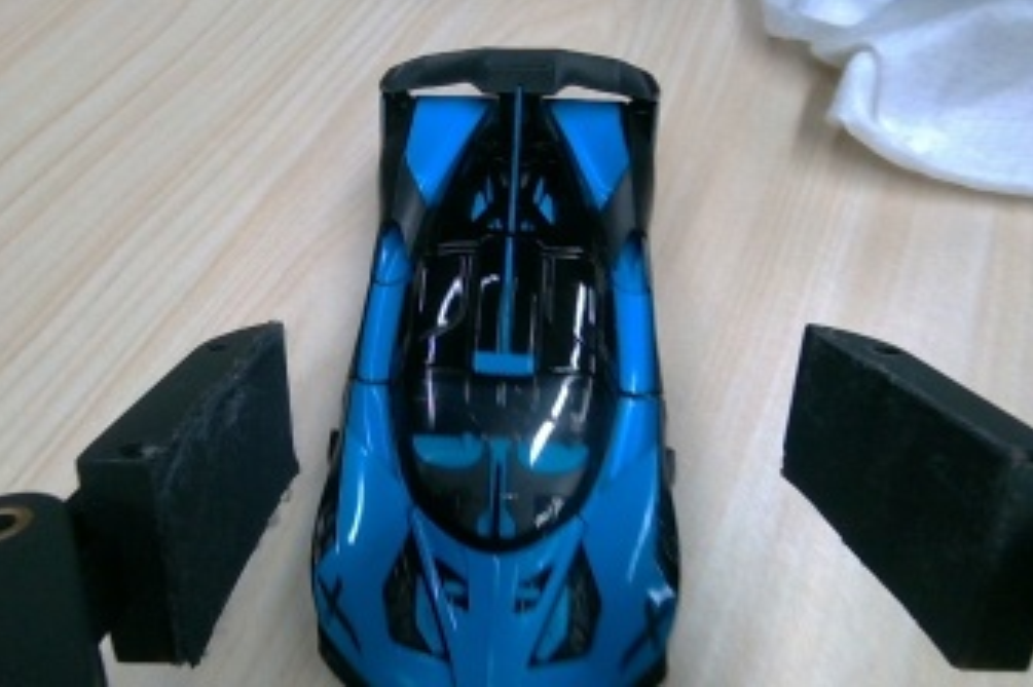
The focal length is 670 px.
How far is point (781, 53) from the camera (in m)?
0.213
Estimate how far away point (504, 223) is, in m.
0.147
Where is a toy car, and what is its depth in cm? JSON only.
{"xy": [497, 559], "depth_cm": 12.0}
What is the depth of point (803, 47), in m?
0.214
